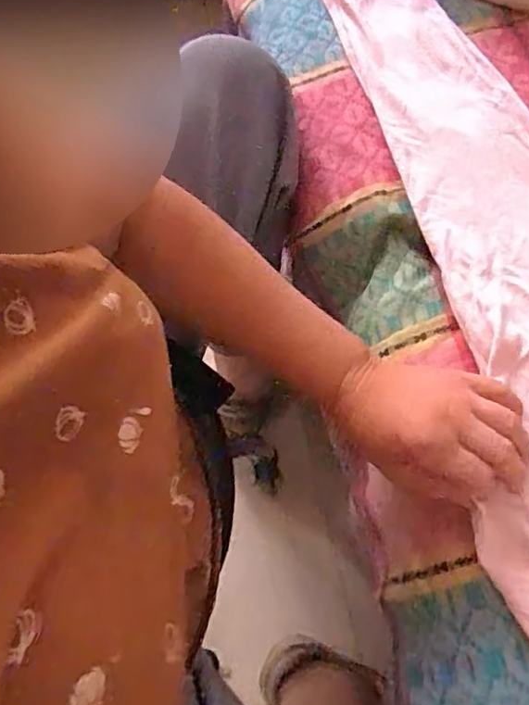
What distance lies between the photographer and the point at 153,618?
0.30m

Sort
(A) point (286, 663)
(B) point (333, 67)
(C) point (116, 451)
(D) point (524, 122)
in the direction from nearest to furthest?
(C) point (116, 451) → (D) point (524, 122) → (B) point (333, 67) → (A) point (286, 663)

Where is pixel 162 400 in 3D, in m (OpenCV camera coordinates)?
(-0.054, 0.022, 0.340)

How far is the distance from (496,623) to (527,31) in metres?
0.55

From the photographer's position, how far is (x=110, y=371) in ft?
1.00

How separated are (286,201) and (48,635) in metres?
0.42

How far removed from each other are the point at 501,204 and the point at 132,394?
35.4cm

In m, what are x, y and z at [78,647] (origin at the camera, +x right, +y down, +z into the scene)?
(-0.069, 0.107, 0.263)

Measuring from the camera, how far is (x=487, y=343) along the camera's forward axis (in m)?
0.45

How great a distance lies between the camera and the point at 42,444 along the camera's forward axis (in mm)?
269

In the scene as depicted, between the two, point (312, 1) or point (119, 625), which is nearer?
point (119, 625)

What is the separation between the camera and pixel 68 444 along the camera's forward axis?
28.2 cm

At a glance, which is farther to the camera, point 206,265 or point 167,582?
point 206,265

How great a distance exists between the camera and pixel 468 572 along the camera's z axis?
0.44 meters

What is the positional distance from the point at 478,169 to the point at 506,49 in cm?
16.2

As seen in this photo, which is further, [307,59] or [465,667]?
[307,59]

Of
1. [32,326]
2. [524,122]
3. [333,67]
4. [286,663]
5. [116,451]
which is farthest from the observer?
[286,663]

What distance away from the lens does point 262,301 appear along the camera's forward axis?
0.42 metres

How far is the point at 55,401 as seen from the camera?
27.6 cm

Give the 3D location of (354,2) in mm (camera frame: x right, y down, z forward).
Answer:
(99, -394, 573)

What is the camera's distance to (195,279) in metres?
0.42

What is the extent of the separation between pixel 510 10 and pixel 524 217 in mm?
268

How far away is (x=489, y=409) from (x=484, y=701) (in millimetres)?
189
